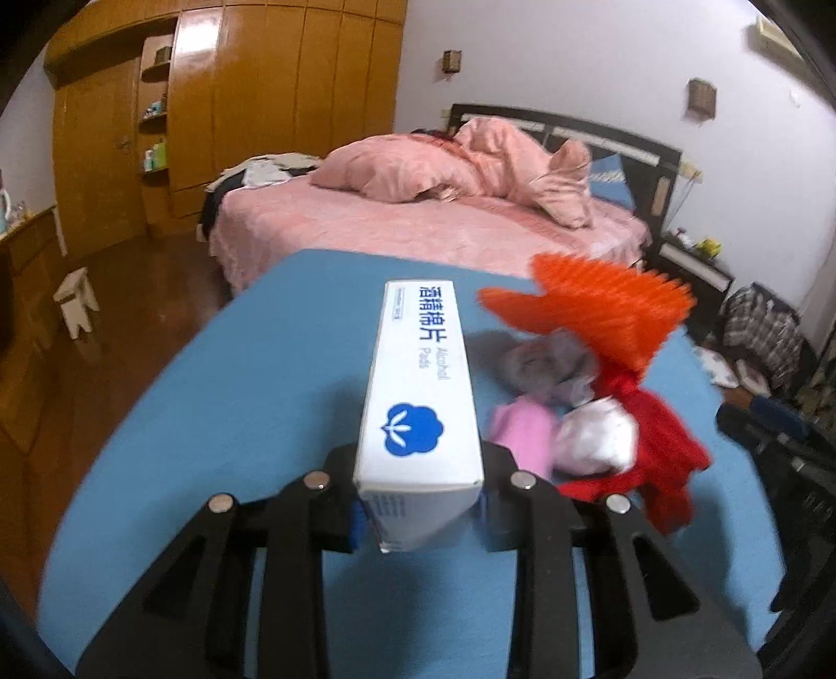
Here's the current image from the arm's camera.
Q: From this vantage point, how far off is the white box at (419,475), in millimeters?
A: 73 mm.
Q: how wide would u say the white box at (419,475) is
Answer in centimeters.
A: 3.2 cm.
